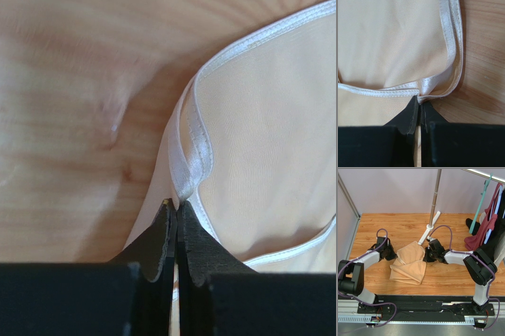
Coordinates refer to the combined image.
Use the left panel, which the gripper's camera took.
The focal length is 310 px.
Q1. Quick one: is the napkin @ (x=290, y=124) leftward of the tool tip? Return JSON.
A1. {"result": false}

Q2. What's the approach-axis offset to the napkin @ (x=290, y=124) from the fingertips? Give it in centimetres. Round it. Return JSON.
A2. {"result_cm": 7}

